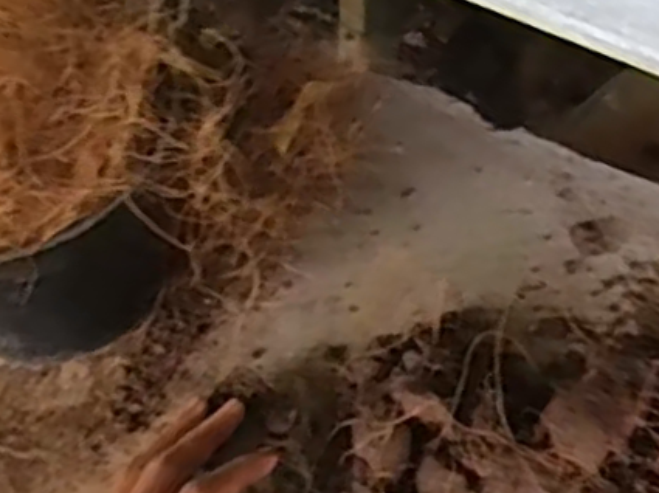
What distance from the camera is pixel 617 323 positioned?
0.53 meters

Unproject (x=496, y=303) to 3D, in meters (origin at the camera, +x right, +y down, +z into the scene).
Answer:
(0.091, 0.031, 0.539)

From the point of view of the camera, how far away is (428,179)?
1.915 feet

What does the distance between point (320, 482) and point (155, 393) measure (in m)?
0.10

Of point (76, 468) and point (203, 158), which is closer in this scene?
point (203, 158)

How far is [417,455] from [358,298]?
0.357 ft

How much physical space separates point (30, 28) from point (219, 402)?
7.82 inches

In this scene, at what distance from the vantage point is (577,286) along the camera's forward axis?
0.54 m

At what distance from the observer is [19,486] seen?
0.49m

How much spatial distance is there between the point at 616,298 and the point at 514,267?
0.186ft

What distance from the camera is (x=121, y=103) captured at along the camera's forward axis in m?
0.42

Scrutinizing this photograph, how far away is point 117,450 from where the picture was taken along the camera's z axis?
1.635 feet

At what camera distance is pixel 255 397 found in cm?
48.8

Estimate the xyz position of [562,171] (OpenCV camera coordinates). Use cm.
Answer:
(13.9, -4.5, 58.6)

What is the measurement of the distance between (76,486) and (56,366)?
0.216 feet

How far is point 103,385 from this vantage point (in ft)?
1.70

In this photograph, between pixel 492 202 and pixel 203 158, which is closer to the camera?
pixel 203 158

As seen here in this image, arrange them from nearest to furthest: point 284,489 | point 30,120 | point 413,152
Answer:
point 30,120, point 284,489, point 413,152

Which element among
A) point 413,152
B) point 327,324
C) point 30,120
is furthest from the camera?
point 413,152

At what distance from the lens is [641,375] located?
0.47 m

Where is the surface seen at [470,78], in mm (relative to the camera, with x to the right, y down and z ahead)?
(161, -192, 1116)

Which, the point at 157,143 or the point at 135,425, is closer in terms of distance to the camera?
the point at 157,143

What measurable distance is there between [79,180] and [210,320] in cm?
13.7
